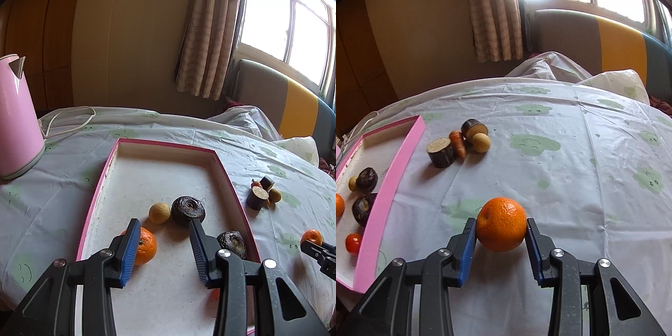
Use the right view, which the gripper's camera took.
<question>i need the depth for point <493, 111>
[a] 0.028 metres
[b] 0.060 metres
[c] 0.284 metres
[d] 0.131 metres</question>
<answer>[c]</answer>
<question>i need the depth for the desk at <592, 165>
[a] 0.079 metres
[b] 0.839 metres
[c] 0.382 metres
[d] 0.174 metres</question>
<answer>[d]</answer>
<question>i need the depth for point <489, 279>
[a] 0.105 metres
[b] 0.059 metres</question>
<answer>[a]</answer>
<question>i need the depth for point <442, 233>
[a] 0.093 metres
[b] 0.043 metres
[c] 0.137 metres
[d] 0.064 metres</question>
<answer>[c]</answer>
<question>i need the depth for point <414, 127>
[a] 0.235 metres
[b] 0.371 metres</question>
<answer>[a]</answer>
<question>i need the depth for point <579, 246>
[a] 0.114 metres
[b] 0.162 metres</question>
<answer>[a]</answer>
